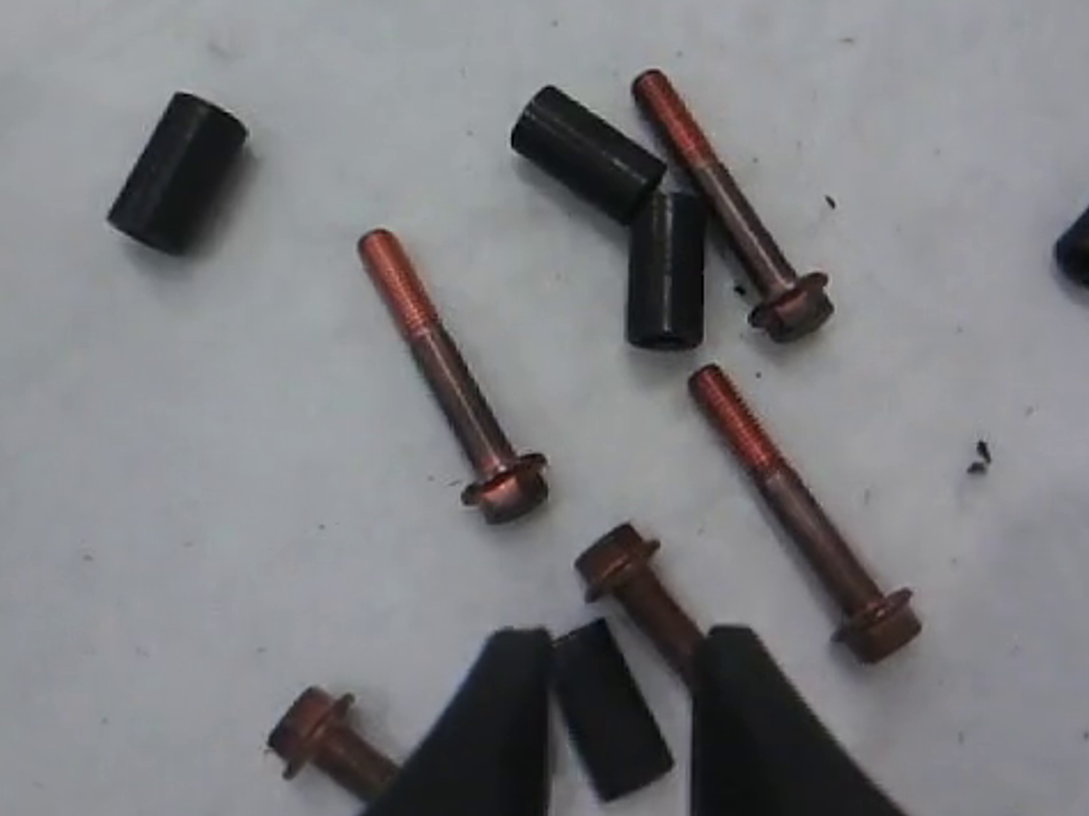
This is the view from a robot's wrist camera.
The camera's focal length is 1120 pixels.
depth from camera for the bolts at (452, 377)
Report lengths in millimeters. 245 millimeters or so.
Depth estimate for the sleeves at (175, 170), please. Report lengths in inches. It's 9.8 inches away.
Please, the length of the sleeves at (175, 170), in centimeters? I'd guess 3.5 centimeters.
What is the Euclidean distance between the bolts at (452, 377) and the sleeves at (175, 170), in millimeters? ~77 millimeters
